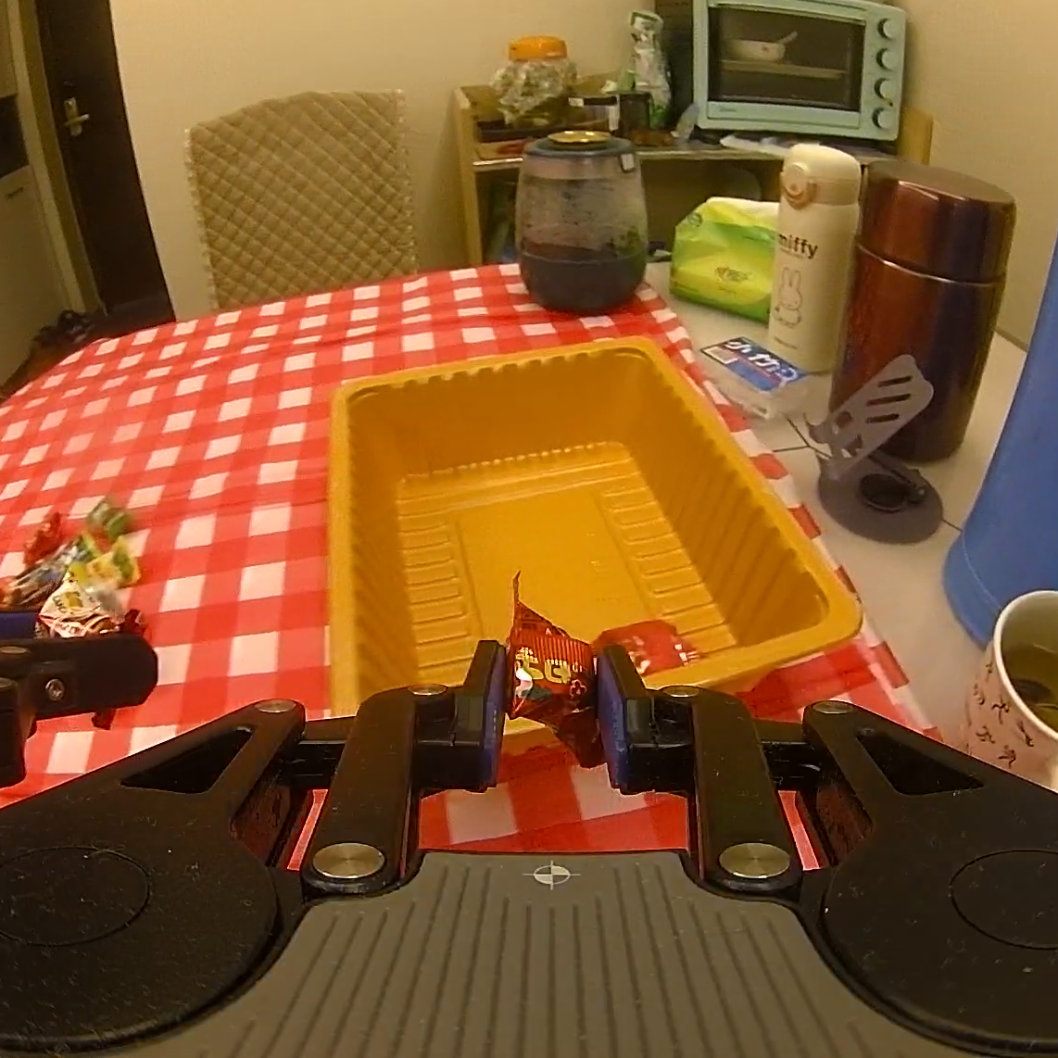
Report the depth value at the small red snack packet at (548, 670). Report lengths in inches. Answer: It's roughly 5.2 inches from the lens.
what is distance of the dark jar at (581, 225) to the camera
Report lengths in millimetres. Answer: The dark jar at (581, 225) sits about 582 millimetres away.
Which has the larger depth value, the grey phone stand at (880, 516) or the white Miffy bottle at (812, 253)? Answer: Looks like the white Miffy bottle.
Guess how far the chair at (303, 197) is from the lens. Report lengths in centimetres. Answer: Somewhere near 115.1 centimetres.
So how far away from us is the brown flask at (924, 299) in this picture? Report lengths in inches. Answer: Close to 15.1 inches.
